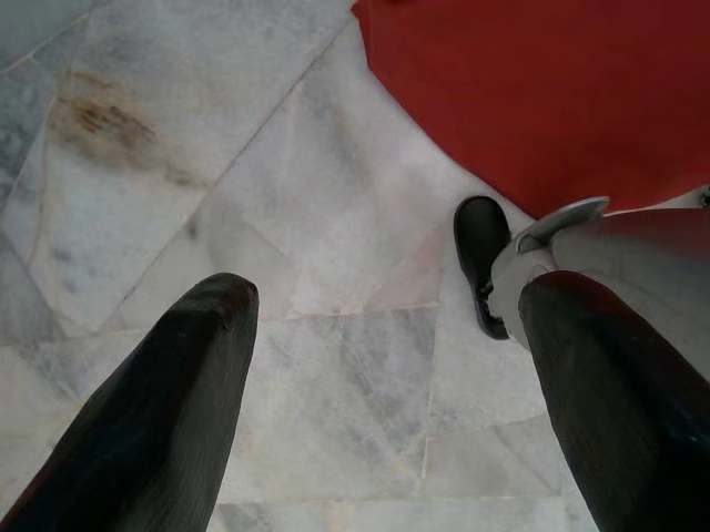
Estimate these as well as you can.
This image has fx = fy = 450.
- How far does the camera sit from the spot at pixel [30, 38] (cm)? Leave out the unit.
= 60.9
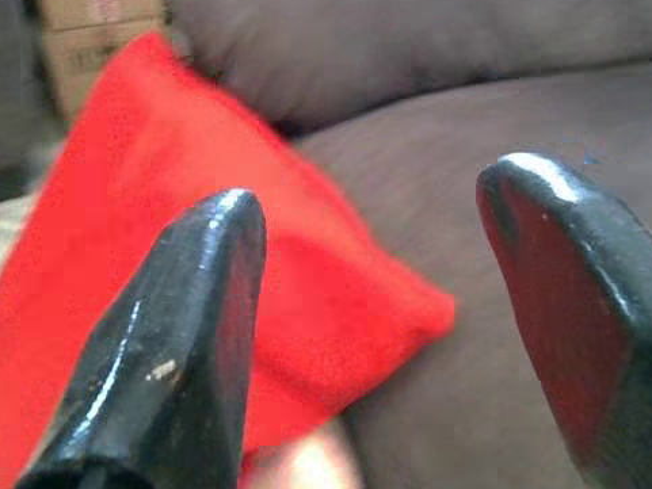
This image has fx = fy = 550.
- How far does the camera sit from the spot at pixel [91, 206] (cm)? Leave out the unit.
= 37.4
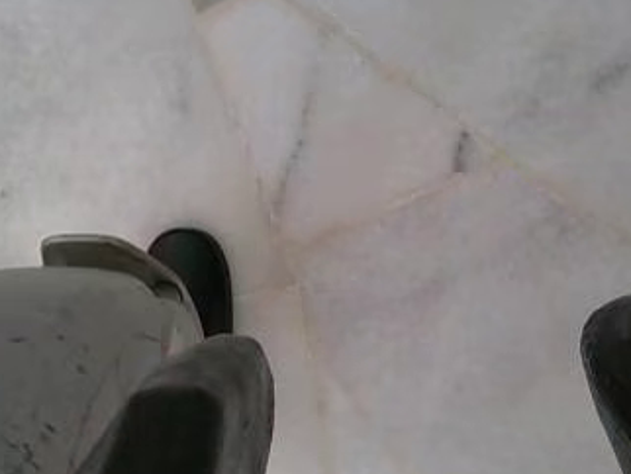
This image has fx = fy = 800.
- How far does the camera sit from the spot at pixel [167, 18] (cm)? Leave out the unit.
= 61.9
